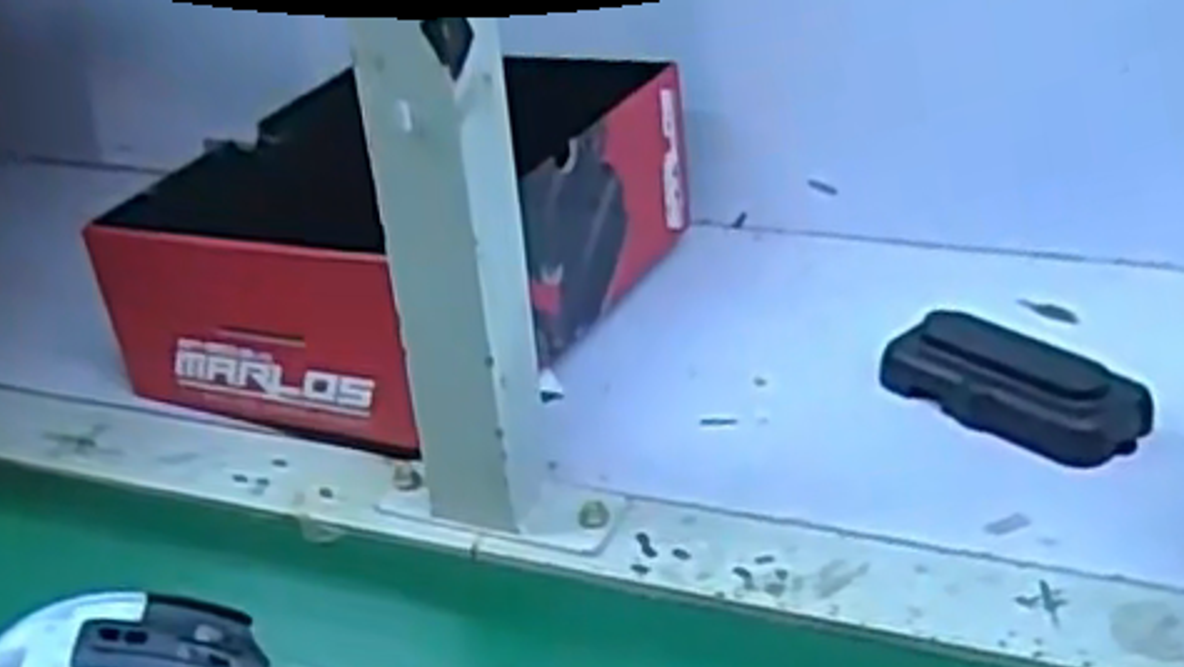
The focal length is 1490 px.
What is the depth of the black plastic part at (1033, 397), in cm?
62.6
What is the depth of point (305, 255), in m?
0.670
